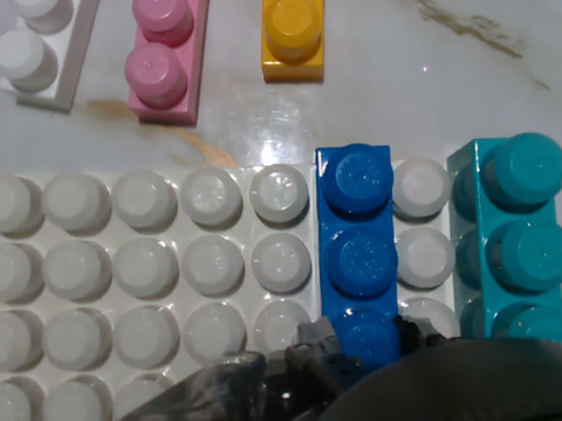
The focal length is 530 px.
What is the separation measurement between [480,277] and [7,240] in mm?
220

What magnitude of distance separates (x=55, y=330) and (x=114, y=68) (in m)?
0.15

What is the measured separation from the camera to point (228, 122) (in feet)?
0.98

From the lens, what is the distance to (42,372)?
250mm

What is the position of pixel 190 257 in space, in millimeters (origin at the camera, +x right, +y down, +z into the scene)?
(-42, 22, 241)

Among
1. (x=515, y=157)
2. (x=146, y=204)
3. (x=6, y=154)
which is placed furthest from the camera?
(x=6, y=154)

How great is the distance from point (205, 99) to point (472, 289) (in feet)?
0.57

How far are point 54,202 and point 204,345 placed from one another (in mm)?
96

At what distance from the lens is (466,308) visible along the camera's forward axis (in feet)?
0.78

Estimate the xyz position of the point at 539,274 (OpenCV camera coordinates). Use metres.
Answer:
(0.101, 0.025, 0.210)

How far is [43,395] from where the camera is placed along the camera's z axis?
24.7 centimetres

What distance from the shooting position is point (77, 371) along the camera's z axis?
0.24 metres

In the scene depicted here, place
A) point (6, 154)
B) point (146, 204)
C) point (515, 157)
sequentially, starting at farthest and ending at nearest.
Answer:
point (6, 154) > point (146, 204) > point (515, 157)

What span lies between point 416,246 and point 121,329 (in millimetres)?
138

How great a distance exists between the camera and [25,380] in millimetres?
247

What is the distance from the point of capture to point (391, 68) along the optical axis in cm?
30.2

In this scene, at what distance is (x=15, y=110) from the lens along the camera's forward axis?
297 mm

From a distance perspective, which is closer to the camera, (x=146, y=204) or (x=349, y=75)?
(x=146, y=204)

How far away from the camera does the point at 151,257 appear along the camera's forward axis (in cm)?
24.5

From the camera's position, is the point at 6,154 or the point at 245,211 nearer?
the point at 245,211

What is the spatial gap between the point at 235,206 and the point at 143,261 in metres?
0.05

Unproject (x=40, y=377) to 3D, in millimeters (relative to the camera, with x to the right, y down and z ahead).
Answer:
(-114, 79, 250)

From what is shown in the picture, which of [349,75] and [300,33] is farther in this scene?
[349,75]
